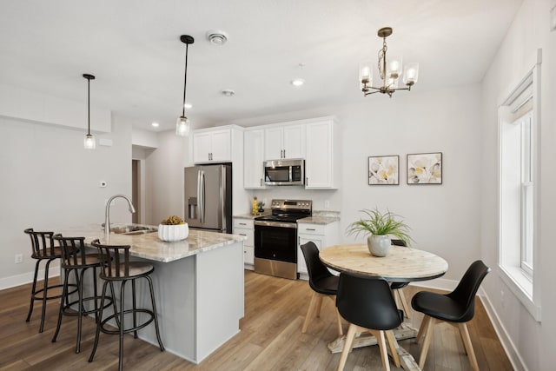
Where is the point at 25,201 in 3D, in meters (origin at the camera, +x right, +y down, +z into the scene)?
(-3.48, 0.22, 3.93)

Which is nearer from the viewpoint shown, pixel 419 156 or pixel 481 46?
pixel 481 46

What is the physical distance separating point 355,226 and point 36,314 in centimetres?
400

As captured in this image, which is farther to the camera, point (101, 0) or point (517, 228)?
point (517, 228)

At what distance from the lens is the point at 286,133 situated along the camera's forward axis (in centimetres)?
455

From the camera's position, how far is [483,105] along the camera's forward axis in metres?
3.38

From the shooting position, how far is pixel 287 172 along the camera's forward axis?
4574 mm

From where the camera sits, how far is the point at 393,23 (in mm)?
2230

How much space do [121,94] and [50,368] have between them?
3211mm

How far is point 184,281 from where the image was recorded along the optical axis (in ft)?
7.34

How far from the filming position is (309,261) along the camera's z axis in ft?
8.70

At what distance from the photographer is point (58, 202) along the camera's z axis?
14.0 feet

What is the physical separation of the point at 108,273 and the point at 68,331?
1.04 metres

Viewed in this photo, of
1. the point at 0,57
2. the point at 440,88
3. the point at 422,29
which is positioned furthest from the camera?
the point at 440,88

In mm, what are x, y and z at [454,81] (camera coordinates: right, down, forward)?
(2145, -1265, 3457)

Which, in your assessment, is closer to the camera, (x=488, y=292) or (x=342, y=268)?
(x=342, y=268)

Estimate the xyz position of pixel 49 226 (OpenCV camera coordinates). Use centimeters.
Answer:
(-334, 60, 416)

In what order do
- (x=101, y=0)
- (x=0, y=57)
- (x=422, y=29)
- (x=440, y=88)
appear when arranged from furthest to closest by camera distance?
(x=440, y=88), (x=0, y=57), (x=422, y=29), (x=101, y=0)

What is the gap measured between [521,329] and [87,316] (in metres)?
3.86

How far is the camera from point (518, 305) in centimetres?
211

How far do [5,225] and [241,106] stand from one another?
3581 mm

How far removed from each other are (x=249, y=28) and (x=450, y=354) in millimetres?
3055

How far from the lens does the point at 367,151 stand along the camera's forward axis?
4215 mm
